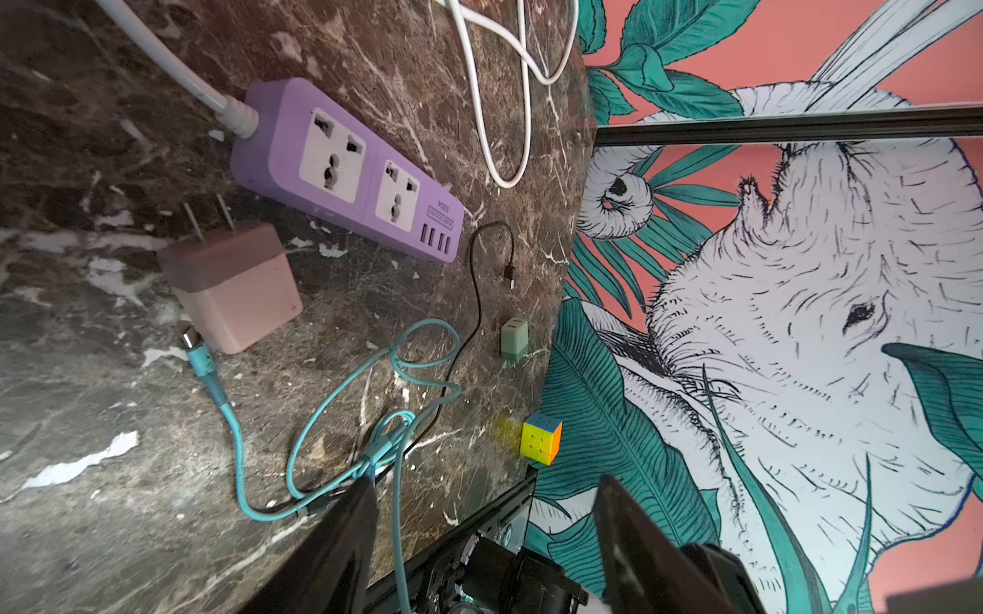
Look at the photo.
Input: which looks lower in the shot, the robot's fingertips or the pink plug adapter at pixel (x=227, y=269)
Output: The robot's fingertips
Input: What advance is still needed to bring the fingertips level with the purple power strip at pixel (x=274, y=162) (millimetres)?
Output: About 98 millimetres
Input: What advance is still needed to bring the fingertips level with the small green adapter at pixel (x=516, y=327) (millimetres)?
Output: About 335 millimetres
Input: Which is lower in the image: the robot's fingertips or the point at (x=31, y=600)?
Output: The point at (x=31, y=600)
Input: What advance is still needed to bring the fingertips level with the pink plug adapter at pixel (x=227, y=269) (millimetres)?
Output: About 72 millimetres
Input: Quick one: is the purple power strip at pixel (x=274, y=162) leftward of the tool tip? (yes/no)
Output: Yes
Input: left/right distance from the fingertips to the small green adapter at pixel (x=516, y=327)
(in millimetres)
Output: 46 millimetres right
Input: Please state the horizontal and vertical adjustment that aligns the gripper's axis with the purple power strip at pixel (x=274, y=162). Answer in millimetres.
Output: 92 millimetres left and 69 millimetres up
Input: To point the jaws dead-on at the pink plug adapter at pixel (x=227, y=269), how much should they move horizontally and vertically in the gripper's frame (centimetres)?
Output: 10.7 centimetres left and 3.3 centimetres up
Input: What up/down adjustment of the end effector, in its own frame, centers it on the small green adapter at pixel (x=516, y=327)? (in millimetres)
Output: 154 millimetres down
